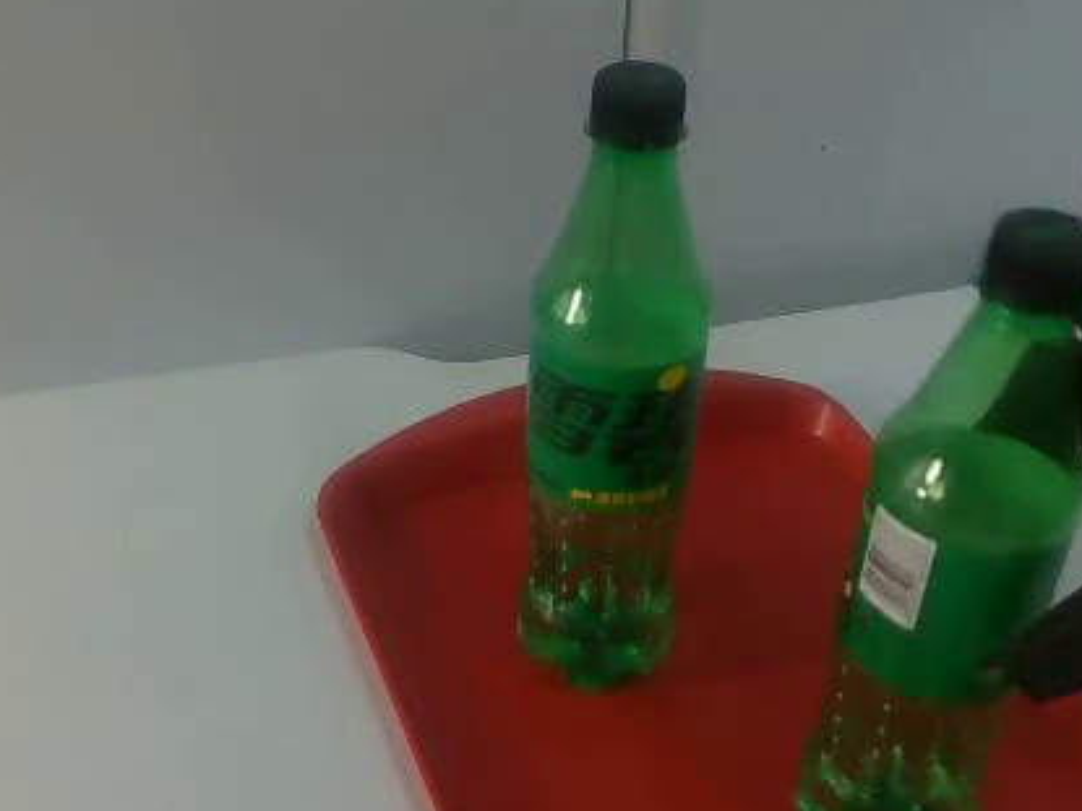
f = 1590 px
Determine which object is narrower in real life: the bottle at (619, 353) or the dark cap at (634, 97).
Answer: dark cap
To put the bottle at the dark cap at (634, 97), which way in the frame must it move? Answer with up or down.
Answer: up
